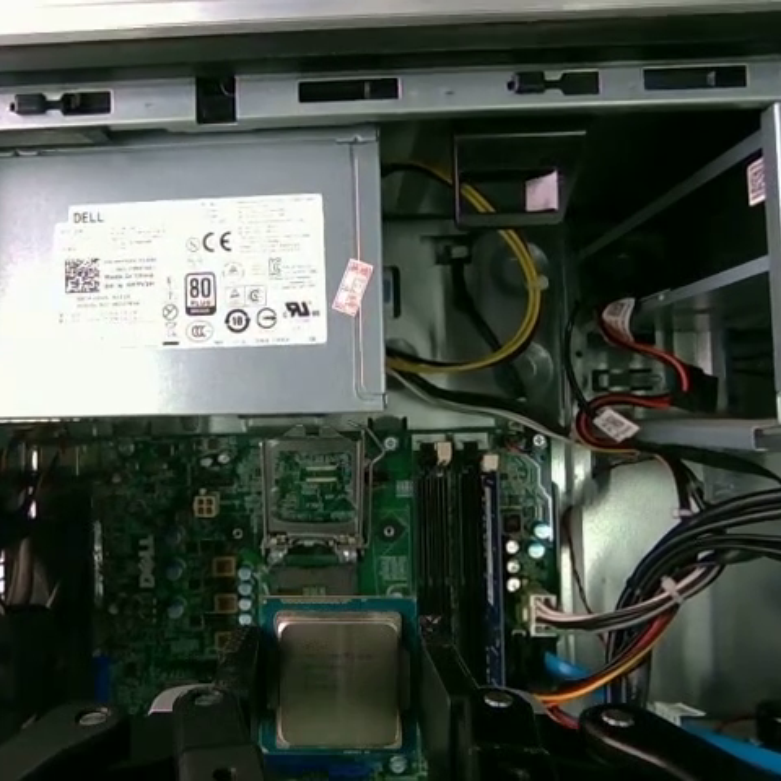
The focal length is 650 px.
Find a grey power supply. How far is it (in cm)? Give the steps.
Location: (165, 277)
Edge pixels: (154, 140), (161, 413)
Size in pixels = √((161 - 154)² + (413 - 140)²) = 273 px
Actual size ≈ 7.8 cm
Depth = focal length × actual size / size in pixels = 650 × 7.8 / 273 = 18.6 cm
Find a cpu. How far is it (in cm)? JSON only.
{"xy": [337, 677], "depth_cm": 15.0}
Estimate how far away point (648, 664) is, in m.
0.259
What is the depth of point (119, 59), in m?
0.171
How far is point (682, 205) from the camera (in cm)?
22.7
